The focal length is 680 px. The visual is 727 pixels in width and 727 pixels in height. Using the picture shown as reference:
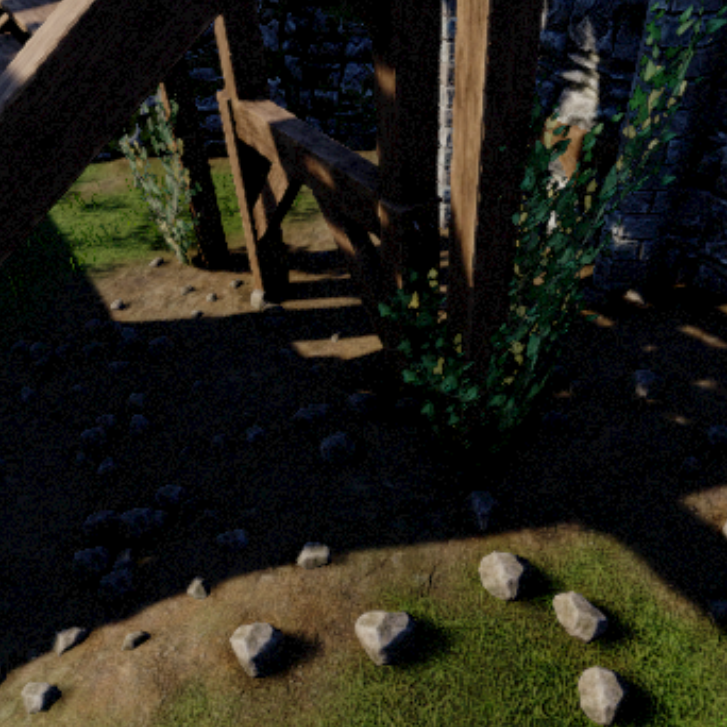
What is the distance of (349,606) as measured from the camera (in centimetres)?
416

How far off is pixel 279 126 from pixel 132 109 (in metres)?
3.06

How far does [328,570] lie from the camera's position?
4.39 meters

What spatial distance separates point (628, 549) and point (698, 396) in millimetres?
1908

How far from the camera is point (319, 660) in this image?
382cm

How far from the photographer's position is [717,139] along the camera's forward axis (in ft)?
22.1

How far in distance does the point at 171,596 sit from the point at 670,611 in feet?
10.7

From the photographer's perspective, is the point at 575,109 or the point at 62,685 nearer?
the point at 62,685

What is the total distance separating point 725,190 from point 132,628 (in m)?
6.45

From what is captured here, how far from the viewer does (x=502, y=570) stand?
4369 mm

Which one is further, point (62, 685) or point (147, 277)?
point (147, 277)

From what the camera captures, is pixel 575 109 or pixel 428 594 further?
pixel 575 109

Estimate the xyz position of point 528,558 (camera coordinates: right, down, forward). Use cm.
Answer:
(112, 136, 464)

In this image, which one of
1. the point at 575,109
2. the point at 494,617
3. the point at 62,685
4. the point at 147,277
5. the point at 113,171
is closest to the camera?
the point at 62,685

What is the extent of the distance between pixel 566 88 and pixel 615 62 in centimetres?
71

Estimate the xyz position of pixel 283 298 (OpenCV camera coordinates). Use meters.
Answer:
(-1.09, -0.79, 9.09)

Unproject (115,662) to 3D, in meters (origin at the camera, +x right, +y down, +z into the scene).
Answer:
(-1.51, 1.82, 3.84)

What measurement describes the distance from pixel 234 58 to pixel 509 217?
14.1 feet

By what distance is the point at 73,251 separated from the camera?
10752mm

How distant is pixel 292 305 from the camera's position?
29.3 ft

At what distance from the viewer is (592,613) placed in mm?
4151

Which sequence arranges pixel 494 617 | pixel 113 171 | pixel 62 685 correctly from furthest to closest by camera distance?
1. pixel 113 171
2. pixel 494 617
3. pixel 62 685

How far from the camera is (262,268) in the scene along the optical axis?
348 inches
